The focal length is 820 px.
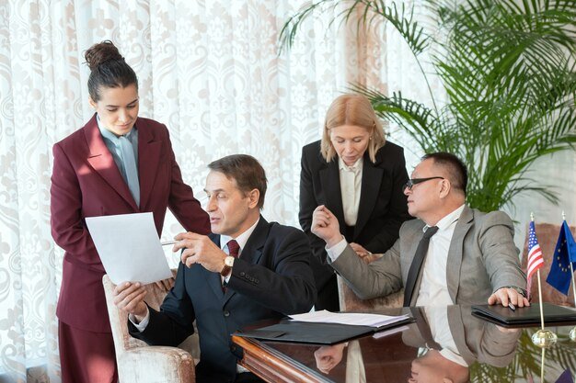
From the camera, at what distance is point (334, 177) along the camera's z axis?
150 inches

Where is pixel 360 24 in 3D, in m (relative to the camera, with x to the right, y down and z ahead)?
(0.48, -1.11, 5.41)

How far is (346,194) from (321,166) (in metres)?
0.18

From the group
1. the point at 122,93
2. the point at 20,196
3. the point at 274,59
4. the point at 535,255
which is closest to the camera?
the point at 535,255

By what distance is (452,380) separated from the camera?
1.80m

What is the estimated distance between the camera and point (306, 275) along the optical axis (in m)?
2.75

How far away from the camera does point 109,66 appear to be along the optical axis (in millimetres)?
3055

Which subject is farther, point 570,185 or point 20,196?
point 570,185

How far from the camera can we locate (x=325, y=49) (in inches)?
207

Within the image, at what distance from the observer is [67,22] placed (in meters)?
4.18

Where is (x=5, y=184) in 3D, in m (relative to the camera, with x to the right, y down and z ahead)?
(-1.39, -0.04, 4.02)

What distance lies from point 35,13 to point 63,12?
0.15 metres

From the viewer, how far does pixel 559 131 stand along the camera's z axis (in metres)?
5.07

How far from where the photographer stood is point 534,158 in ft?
15.9

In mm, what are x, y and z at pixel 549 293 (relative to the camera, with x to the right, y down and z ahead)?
(1226, 478, 3818)

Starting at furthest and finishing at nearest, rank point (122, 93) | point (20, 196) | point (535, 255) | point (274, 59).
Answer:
point (274, 59) → point (20, 196) → point (122, 93) → point (535, 255)

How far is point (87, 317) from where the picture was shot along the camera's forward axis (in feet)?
10.3

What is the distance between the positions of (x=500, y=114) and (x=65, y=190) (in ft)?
8.01

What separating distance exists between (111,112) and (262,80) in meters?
2.01

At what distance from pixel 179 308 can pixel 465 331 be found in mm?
1022

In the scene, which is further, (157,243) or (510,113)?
(510,113)

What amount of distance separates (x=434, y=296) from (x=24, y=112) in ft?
7.40

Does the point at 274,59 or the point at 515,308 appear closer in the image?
the point at 515,308
